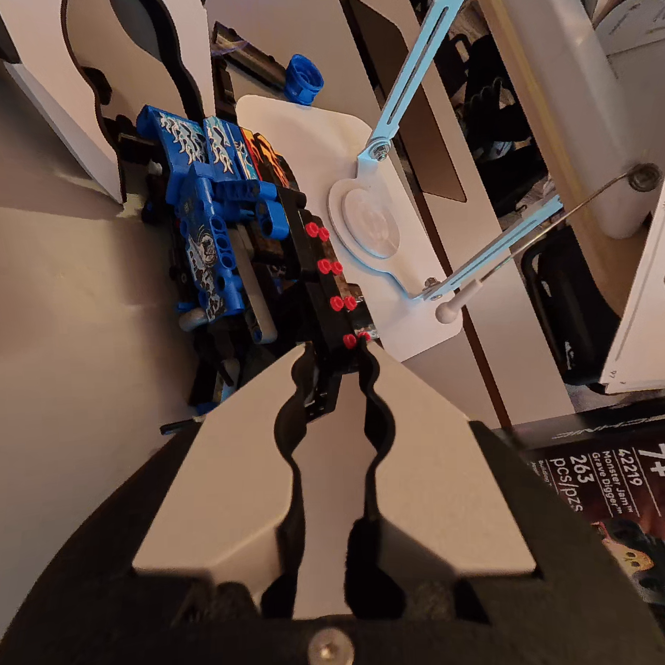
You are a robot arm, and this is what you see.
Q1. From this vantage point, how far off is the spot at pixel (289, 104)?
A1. 343 millimetres

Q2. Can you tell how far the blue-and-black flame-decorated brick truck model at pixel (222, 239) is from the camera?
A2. 174 millimetres

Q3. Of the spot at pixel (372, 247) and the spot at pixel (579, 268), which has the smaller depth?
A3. the spot at pixel (372, 247)

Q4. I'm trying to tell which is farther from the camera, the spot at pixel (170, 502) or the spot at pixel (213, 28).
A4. the spot at pixel (213, 28)

